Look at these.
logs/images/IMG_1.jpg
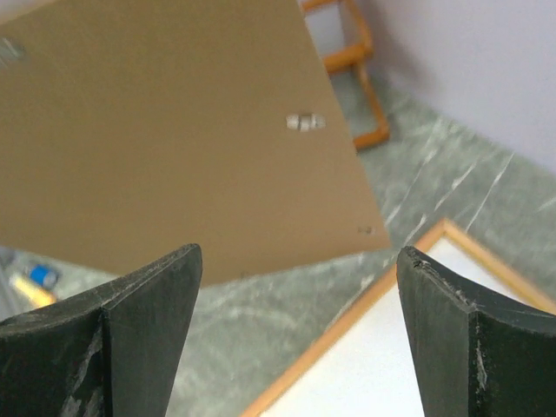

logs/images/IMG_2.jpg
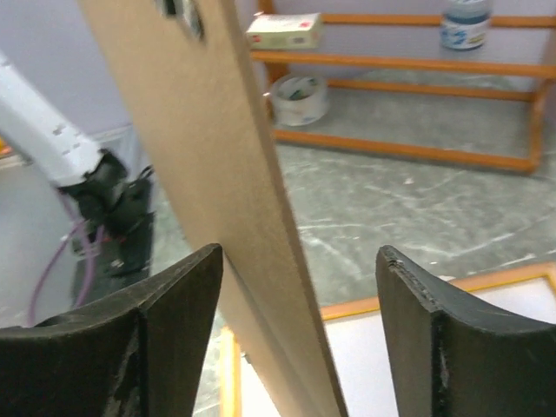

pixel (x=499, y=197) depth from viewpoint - 541mm
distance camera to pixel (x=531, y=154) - 554mm
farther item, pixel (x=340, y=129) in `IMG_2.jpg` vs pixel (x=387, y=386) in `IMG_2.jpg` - Pixel (x=340, y=129) in `IMG_2.jpg`
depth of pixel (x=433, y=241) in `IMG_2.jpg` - 525mm
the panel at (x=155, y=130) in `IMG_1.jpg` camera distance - 216mm
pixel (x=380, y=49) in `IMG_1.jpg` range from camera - 597mm
